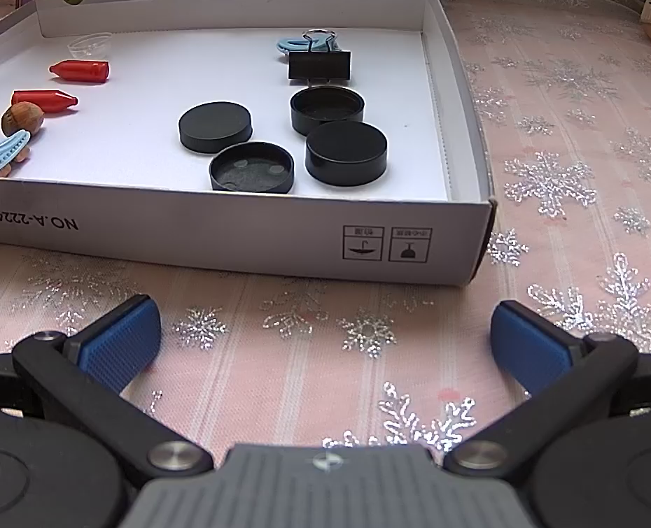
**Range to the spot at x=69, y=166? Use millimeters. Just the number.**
213

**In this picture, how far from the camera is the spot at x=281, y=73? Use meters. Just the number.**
0.273

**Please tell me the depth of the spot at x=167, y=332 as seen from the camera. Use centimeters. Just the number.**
15.6

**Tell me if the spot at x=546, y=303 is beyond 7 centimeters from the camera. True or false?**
True

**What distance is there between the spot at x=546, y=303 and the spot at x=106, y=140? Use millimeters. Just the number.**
202

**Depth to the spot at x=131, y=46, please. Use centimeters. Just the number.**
30.9

